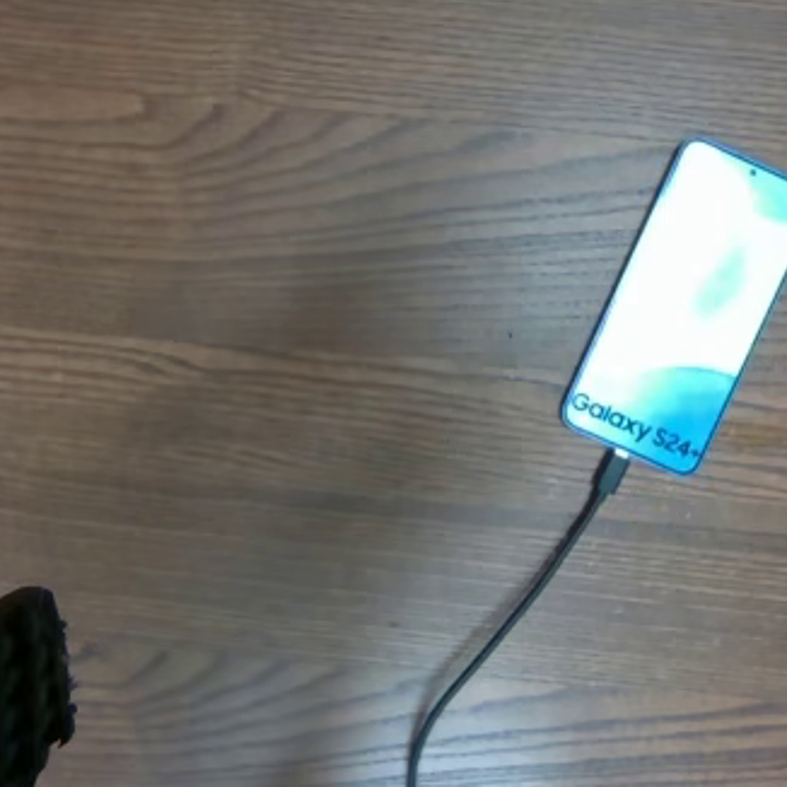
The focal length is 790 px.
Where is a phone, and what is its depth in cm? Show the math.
Pixel: (725, 230)
Endpoints: (623, 450), (755, 163)
Apparent size = √((755 - 623)² + (450 - 163)²) = 316 px
Physical size ≈ 15.7 cm
Distance = focal length × physical size / apparent size = 790 × 15.7 / 316 = 39.2 cm
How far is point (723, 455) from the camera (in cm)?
40.4
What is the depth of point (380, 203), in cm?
39.7
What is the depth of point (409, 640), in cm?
40.9
